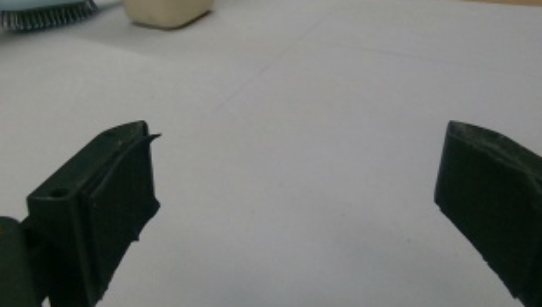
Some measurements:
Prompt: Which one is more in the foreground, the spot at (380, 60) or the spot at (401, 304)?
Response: spot at (401, 304)

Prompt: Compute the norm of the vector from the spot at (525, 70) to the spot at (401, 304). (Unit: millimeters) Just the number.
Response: 222

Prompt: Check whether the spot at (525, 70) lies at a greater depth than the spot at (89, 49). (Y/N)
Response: N

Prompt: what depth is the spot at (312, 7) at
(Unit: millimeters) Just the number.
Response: 408

